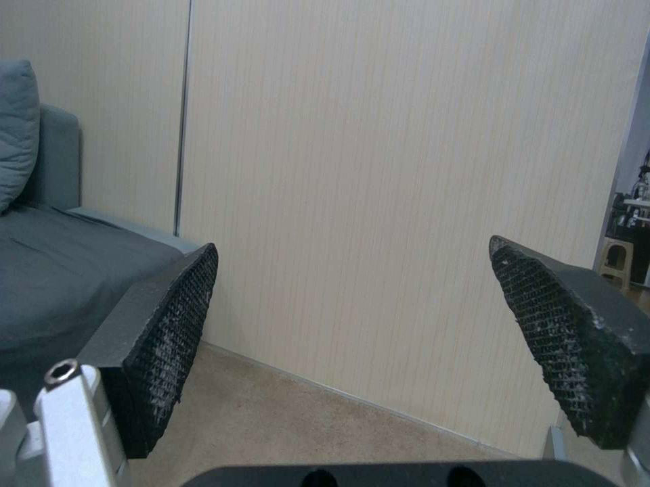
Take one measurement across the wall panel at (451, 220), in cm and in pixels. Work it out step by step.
True size: about 128.3 cm
Edge pixels: (182, 206), (599, 228)
Size in pixels = sqrt((599 - 182)^2 + (228 - 206)^2) = 418 px
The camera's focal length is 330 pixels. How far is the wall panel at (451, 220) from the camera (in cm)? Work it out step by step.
Depth = focal length * true size / size in pixels = 330 * 128.3 / 418 = 101.3 cm
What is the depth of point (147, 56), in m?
1.14
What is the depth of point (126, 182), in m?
1.23
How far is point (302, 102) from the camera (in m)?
1.04
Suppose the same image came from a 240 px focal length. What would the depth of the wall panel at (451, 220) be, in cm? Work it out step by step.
Depth = focal length * true size / size in pixels = 240 * 128.3 / 418 = 73.7 cm
